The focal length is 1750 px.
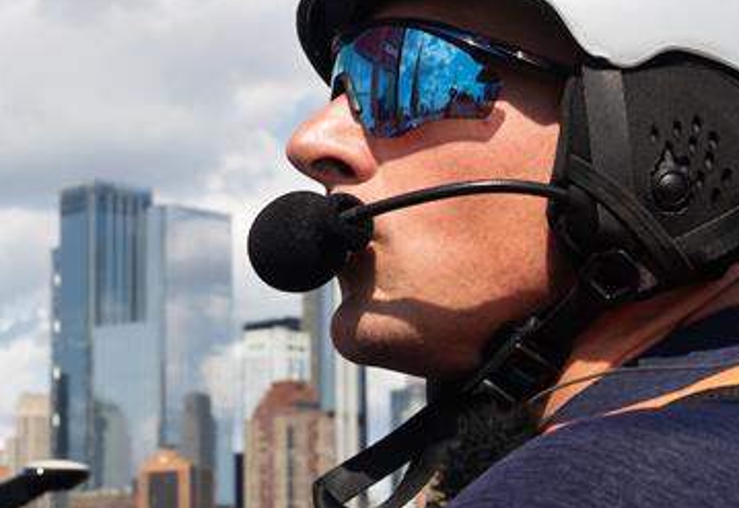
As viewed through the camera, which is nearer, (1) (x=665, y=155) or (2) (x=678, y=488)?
(2) (x=678, y=488)

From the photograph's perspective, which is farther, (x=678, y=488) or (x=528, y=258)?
(x=528, y=258)

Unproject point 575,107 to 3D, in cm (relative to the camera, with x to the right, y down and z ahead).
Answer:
(17, -12, 149)

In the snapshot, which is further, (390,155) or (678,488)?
(390,155)

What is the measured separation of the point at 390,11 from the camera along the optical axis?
1624mm

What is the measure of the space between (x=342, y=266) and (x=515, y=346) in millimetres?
174

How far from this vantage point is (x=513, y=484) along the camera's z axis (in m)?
1.00

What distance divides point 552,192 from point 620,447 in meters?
0.49

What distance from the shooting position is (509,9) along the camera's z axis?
1560 millimetres

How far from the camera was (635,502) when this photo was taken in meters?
0.96

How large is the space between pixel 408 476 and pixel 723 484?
0.67m

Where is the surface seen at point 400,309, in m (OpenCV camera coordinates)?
(0.03, 0.05, 1.51)

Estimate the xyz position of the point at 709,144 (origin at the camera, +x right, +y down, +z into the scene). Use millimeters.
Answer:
(287, -92, 1510)

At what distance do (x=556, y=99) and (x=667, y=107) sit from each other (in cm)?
9

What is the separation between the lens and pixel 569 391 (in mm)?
1497

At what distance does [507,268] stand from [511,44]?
7.7 inches

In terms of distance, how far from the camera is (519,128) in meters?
1.52

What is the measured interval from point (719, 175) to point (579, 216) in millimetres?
138

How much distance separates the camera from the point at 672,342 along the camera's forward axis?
4.91 feet

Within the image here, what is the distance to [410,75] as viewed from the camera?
60.1 inches

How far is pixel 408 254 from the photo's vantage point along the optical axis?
150cm
